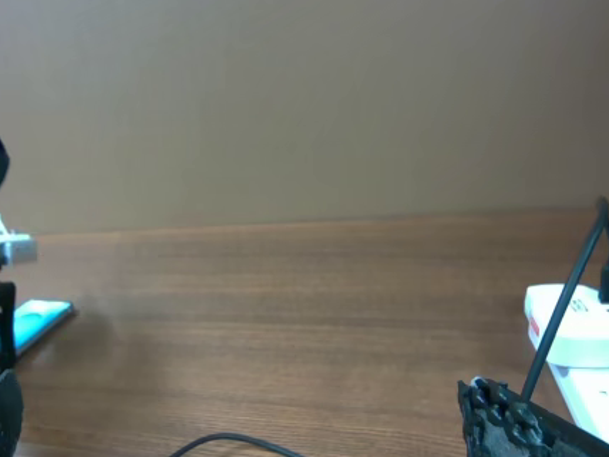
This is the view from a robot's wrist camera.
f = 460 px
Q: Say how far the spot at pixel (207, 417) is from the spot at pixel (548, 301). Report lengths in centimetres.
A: Best guess: 28.1 cm.
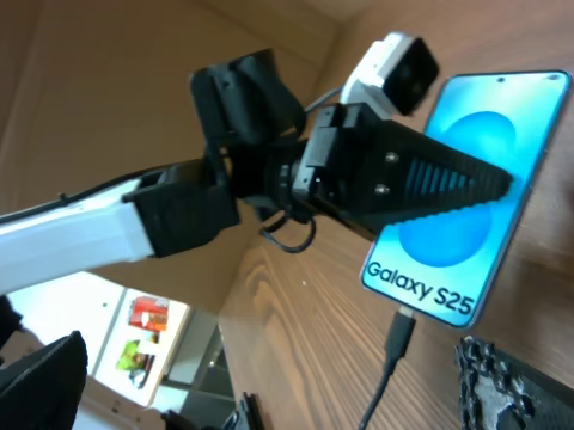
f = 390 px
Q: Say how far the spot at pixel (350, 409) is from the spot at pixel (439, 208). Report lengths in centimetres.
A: Best guess: 26.6 cm.
